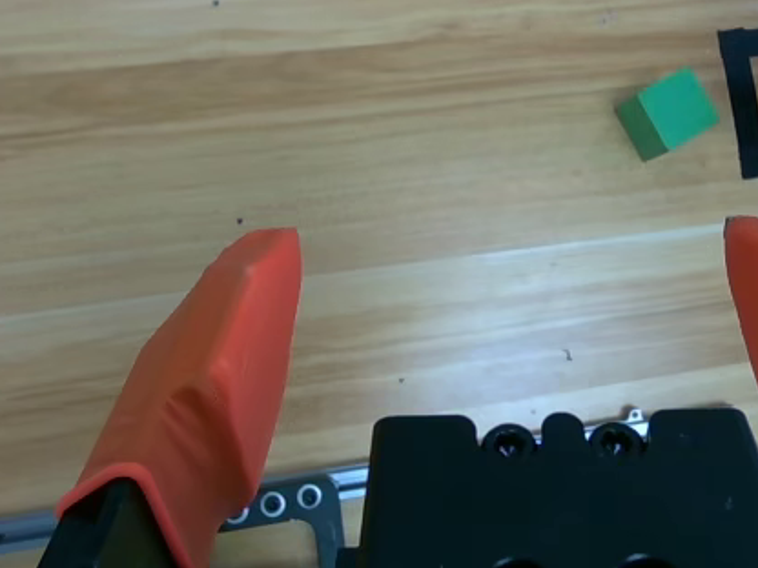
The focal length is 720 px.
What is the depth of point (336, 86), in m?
0.446
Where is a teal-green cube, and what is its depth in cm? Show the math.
Pixel: (667, 113)
Endpoints: (628, 136), (706, 93)
Size in pixels = √((706 − 628)² + (136 − 93)²) = 89 px
Actual size ≈ 5.4 cm
Distance = focal length × actual size / size in pixels = 720 × 5.4 / 89 = 43.7 cm
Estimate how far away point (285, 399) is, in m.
0.422
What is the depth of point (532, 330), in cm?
44.6
